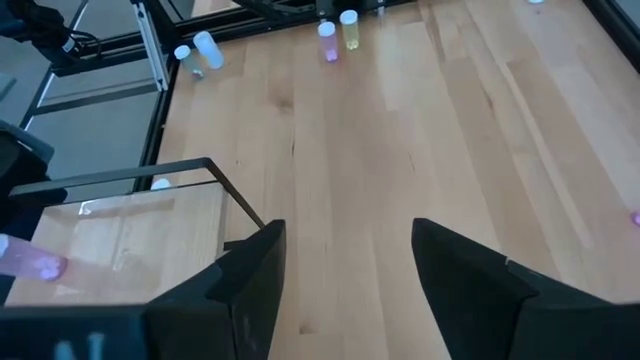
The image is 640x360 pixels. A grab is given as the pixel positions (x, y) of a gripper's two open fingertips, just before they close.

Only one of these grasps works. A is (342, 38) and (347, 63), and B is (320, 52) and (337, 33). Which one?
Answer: B

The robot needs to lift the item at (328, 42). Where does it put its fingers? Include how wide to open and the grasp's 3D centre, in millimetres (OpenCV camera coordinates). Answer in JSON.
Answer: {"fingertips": [[315, 46], [342, 39]], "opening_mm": 47, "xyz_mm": [17, -224, 537]}

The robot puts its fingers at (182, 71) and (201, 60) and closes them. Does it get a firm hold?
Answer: Yes

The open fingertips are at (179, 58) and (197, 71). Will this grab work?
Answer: Yes

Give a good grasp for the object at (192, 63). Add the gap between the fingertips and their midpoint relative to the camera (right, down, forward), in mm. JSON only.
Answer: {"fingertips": [[173, 65], [207, 64]], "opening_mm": 73, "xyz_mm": [-236, -204, 584]}

